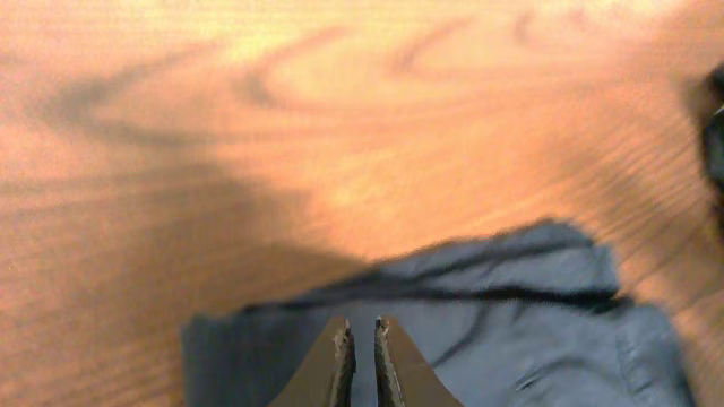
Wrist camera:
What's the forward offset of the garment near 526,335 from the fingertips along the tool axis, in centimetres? Looks like 7.7 centimetres.
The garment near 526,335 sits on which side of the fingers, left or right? Right for the garment near 526,335.
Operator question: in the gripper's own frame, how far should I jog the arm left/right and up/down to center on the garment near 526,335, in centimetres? You'd move 8.9 centimetres right and 8.0 centimetres down.
